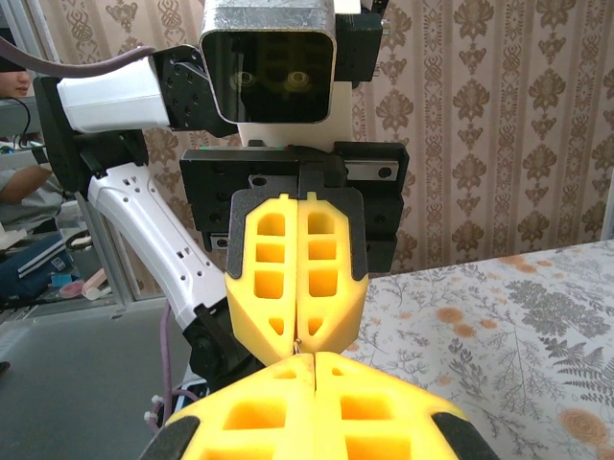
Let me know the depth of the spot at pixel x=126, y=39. approx. 596 mm
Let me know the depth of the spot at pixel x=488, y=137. approx. 701 mm
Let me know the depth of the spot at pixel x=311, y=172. approx. 157 mm
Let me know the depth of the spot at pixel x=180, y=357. approx. 570 mm
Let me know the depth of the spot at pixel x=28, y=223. approx. 1248 mm
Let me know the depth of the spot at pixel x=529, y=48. approx. 648 mm
